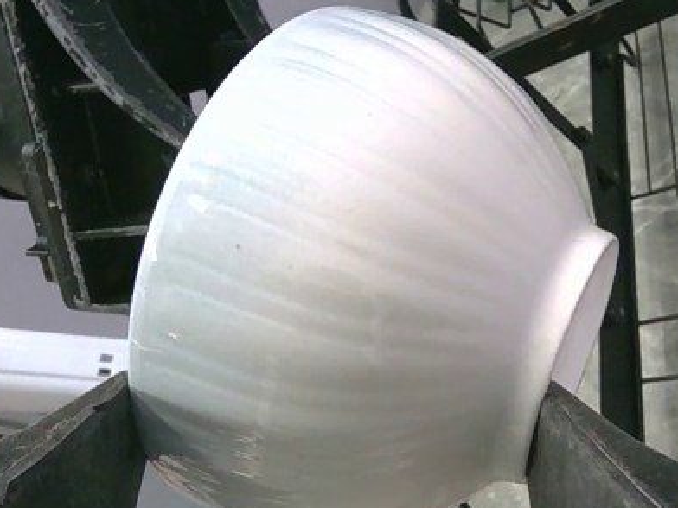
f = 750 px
<question>Compute the depth of point (248, 387) in camera coordinates. Reply in plain English.</question>
<answer>Roughly 0.122 meters.</answer>
<question>Compute the depth of point (170, 284) in camera coordinates. Reply in plain English.</question>
<answer>Roughly 0.125 meters.</answer>
<question>Compute the depth of point (656, 194) in camera coordinates. Reply in plain English.</question>
<answer>Roughly 0.512 meters.</answer>
<question>Compute the depth of point (56, 107) in camera coordinates. Reply in plain English.</question>
<answer>Roughly 0.205 meters.</answer>
<question>Compute the depth of point (440, 256) in camera coordinates. Reply in plain English.</question>
<answer>Roughly 0.123 meters.</answer>
<question>Compute the depth of point (412, 82) in camera coordinates. Reply in plain English.</question>
<answer>Roughly 0.129 meters.</answer>
<question>Estimate the distance from the camera to point (376, 189). Reply in plain English.</question>
<answer>Depth: 0.122 meters.</answer>
